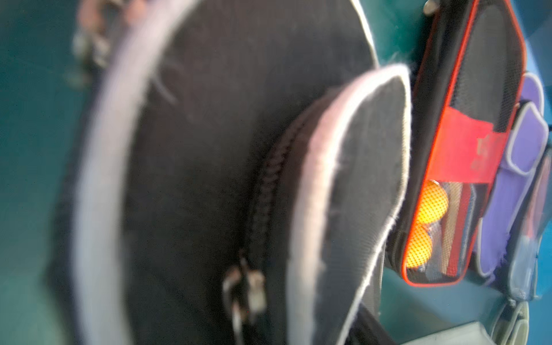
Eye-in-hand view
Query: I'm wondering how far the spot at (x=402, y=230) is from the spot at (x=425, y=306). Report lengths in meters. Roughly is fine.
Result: 0.16
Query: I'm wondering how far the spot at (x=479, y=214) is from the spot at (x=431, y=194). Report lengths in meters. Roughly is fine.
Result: 0.11
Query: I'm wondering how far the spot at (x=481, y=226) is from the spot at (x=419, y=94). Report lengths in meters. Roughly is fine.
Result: 0.23
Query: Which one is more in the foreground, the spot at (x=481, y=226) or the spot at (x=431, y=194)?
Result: spot at (x=431, y=194)
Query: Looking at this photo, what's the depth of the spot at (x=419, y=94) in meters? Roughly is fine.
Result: 0.17
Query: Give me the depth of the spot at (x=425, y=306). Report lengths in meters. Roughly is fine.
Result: 0.25
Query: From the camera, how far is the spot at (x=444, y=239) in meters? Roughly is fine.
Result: 0.20
